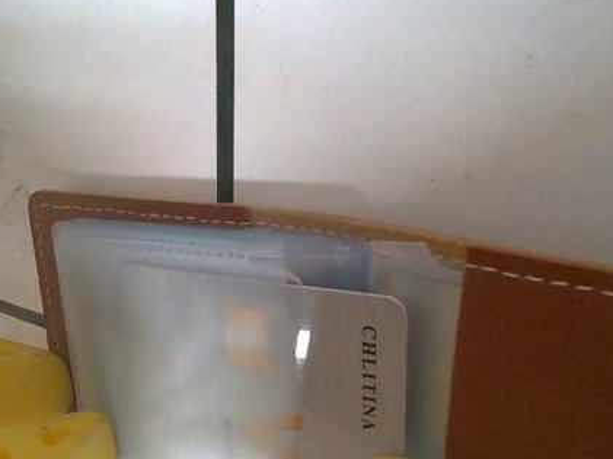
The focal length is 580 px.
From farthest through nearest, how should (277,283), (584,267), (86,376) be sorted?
1. (86,376)
2. (277,283)
3. (584,267)

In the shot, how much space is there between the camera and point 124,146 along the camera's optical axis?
0.120 metres

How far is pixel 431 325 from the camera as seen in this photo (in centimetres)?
8.3

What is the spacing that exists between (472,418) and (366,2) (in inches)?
2.50

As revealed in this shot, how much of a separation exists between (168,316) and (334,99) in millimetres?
50

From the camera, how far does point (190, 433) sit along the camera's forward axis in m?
0.107

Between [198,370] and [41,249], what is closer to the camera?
[198,370]

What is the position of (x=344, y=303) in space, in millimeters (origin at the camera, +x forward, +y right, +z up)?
(85, 6, -11)

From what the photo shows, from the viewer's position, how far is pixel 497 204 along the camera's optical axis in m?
0.085

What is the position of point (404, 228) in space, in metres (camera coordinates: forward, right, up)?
(0.093, 0.016, 0.000)

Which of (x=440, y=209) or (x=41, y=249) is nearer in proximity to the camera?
(x=440, y=209)

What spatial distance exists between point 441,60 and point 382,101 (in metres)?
0.011

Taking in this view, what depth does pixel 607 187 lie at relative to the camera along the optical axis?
0.077m

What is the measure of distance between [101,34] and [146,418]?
78 millimetres

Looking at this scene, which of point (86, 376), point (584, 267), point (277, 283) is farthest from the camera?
point (86, 376)

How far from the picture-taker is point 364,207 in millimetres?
95

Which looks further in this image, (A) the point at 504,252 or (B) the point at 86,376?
(B) the point at 86,376

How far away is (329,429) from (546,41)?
0.065 m

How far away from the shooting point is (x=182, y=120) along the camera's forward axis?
111 mm

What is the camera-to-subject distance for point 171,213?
11.4 cm

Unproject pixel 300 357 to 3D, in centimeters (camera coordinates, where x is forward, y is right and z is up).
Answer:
(9.1, -0.1, -2.1)

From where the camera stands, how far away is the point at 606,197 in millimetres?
77
